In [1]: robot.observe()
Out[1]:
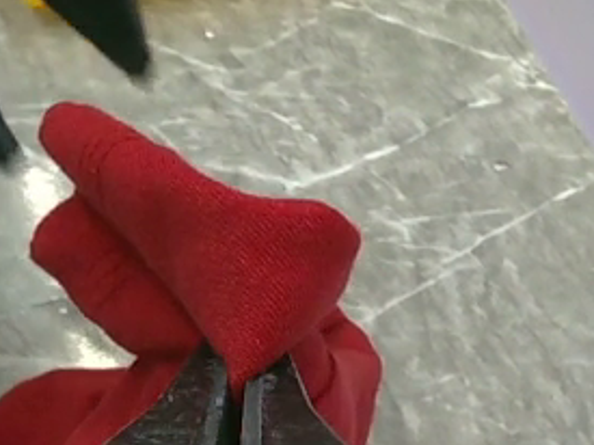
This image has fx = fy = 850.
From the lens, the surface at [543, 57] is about 746 mm away.
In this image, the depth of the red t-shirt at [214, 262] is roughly 131 mm.
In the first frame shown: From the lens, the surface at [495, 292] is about 631 mm away.
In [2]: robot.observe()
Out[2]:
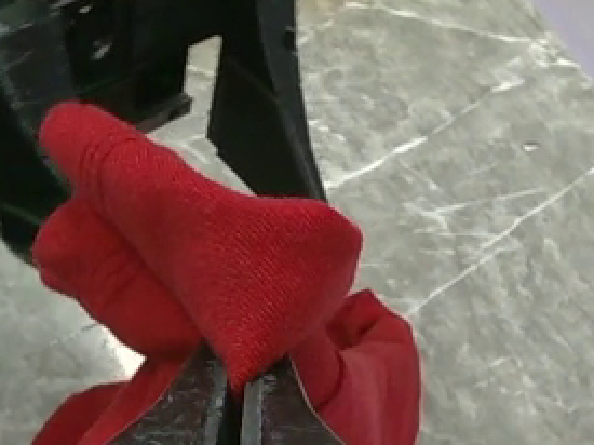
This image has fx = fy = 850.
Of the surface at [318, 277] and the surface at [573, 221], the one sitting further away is the surface at [573, 221].
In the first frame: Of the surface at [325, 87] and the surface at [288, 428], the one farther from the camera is the surface at [325, 87].
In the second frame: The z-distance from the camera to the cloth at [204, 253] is 132 mm.
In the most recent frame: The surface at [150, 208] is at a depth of 141 mm.
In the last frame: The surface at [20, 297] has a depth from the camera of 562 mm.
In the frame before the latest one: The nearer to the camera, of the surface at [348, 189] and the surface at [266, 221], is the surface at [266, 221].
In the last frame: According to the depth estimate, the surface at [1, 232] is 296 mm from the camera.
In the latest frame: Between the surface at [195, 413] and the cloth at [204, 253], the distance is 34 mm.
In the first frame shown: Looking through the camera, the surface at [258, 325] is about 127 mm away.
